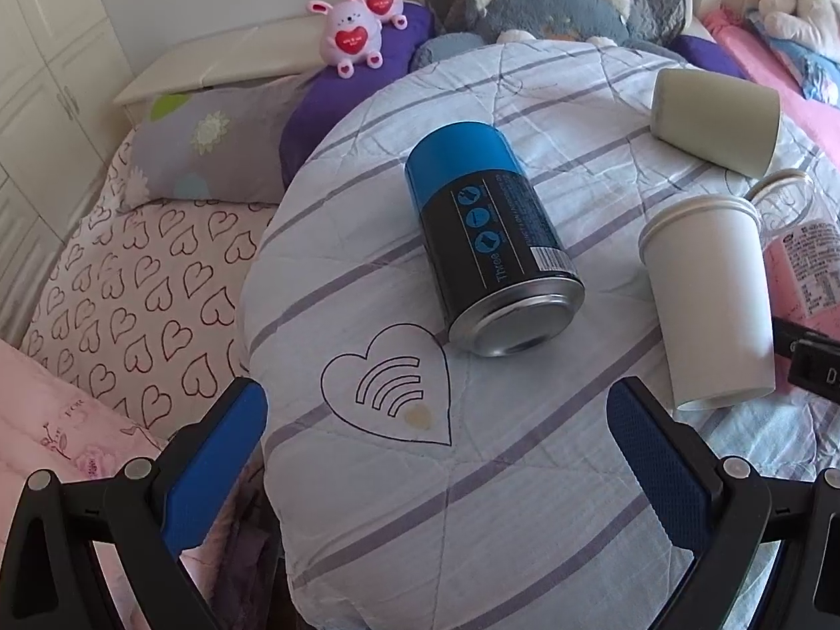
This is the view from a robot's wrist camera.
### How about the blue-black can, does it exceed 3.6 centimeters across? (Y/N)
Y

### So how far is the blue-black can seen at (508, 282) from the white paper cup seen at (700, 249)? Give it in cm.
9.8 centimeters or so.

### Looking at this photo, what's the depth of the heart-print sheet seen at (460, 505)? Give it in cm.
16.0 centimeters, roughly.

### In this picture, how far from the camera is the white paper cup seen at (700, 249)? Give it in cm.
About 16.6 centimeters.

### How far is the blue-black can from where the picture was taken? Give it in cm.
Approximately 16.2 centimeters.

